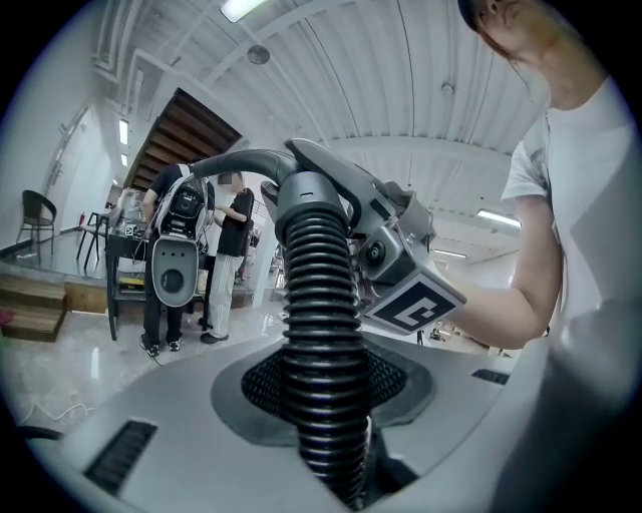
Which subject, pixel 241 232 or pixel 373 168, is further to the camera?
pixel 373 168

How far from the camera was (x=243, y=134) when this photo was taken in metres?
1.77

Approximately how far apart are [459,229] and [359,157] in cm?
340.2

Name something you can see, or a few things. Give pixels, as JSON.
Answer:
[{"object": "ribbed hose", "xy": [321, 342]}]

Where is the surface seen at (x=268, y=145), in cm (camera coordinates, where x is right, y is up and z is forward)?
(-83.4, 180.4, 202.2)

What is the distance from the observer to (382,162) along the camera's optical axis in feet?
7.03

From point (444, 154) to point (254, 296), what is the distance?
354.1cm

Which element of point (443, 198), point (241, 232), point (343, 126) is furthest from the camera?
point (443, 198)

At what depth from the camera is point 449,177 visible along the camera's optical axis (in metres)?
1.83

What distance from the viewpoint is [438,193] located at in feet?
7.67

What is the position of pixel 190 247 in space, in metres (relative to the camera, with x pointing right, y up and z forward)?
(-0.907, 0.076, 0.866)

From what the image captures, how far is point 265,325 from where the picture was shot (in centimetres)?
201.1

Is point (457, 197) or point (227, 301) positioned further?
point (457, 197)

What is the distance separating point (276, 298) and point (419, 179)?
3660mm

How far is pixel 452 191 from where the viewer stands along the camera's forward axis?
2.10 m

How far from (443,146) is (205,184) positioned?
248.8 centimetres

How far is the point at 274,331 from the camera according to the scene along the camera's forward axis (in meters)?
1.92

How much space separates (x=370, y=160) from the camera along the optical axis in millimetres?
2184
